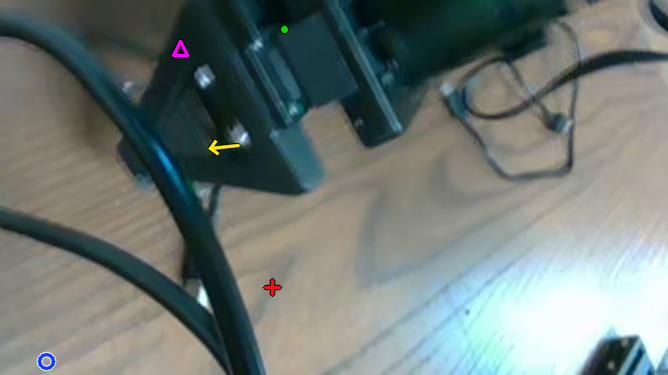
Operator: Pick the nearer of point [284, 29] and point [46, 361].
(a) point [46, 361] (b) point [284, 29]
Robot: (b)
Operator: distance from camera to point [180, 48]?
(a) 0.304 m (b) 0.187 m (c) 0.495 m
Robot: (b)
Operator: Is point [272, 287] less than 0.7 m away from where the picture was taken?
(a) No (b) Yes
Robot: (b)
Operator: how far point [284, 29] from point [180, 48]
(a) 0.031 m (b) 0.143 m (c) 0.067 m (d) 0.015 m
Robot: (a)
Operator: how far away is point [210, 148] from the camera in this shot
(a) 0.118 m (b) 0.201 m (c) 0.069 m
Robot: (b)
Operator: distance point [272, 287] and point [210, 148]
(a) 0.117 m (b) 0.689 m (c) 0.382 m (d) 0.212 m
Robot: (a)
